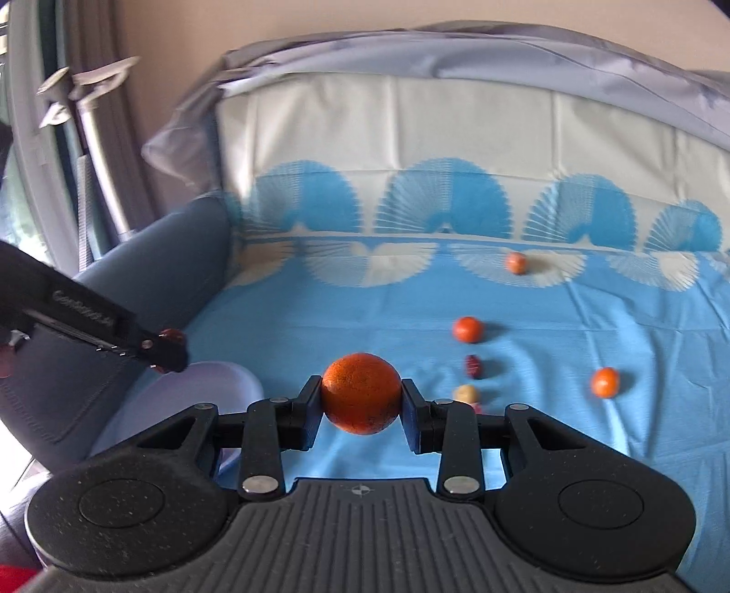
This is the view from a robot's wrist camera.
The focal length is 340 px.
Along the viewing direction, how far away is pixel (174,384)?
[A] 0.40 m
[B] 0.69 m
A
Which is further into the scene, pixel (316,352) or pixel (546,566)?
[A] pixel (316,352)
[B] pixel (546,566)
A
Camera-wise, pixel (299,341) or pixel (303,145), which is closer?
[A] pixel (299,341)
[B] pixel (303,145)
A
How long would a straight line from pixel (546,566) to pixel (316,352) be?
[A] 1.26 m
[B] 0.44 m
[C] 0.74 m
B
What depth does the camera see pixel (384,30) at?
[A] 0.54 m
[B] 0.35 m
A
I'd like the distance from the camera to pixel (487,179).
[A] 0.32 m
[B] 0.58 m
B
